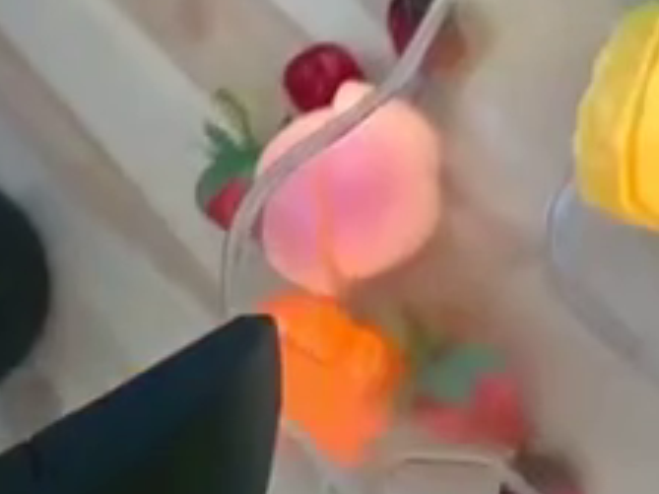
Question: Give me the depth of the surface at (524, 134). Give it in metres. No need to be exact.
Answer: Roughly 0.26 metres

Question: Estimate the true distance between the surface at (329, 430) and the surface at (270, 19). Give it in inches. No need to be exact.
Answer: Roughly 5 inches

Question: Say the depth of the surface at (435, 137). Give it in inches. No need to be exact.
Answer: Roughly 11 inches

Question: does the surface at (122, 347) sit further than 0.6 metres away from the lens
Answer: Nope

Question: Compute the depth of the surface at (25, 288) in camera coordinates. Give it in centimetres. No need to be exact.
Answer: Roughly 38 centimetres

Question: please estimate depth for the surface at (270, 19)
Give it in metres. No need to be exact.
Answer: Roughly 0.31 metres

